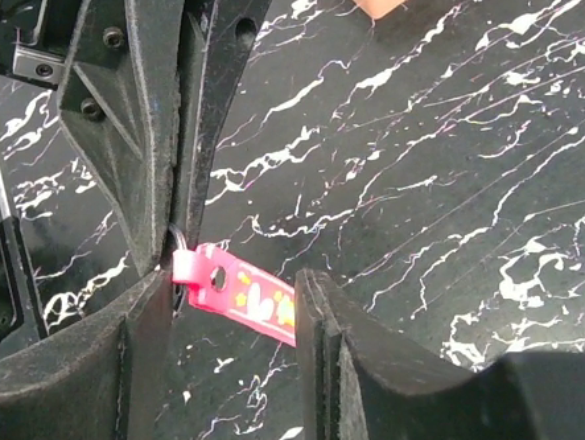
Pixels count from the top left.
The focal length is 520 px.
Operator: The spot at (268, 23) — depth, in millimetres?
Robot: Somewhere near 482 mm.
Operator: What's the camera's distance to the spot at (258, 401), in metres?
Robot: Estimated at 0.341 m.
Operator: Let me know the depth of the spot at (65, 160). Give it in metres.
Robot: Somewhere near 0.512 m.
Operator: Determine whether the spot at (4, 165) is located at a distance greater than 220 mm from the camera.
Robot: Yep.
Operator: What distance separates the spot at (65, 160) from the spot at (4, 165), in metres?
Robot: Around 0.092 m.
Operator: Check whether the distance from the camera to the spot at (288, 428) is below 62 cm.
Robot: Yep.
